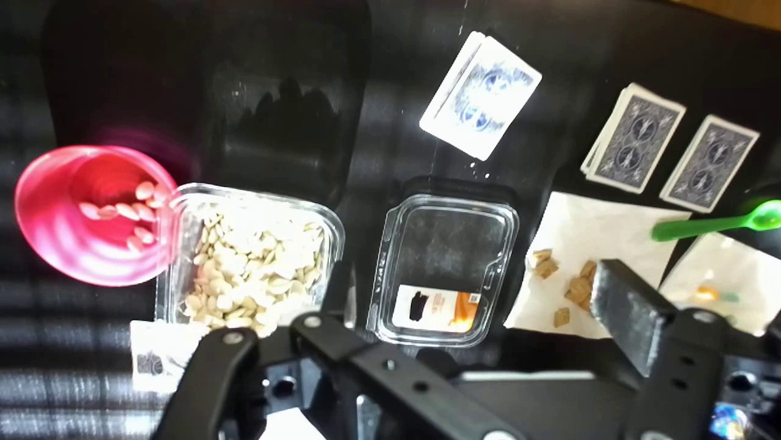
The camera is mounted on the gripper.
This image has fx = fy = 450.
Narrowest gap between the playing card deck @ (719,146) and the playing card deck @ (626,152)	0.02 m
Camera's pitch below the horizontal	68°
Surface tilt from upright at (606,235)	88°
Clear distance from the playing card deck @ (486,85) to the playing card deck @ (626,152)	0.08 m
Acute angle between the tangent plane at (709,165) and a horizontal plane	0°
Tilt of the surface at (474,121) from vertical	90°
